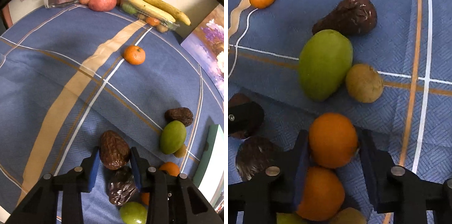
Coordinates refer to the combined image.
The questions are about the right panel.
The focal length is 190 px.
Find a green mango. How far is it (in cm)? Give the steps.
Position in the image: (324, 64)
Edges: (306, 96), (340, 33)
Apparent size = sqrt((340 - 306)^2 + (96 - 33)^2) = 72 px
Physical size: about 4.9 cm
Distance from the camera = focal length * physical size / apparent size = 190 * 4.9 / 72 = 12.9 cm
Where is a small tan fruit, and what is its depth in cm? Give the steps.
Position in the image: (363, 83)
Edges: (348, 70), (378, 98)
Apparent size = sqrt((378 - 348)^2 + (98 - 70)^2) = 41 px
Physical size: about 2.7 cm
Distance from the camera = focal length * physical size / apparent size = 190 * 2.7 / 41 = 12.5 cm
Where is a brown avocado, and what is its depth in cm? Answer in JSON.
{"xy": [349, 16], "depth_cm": 13.3}
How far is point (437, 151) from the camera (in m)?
0.105
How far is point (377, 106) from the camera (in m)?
0.129
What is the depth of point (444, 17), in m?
0.129
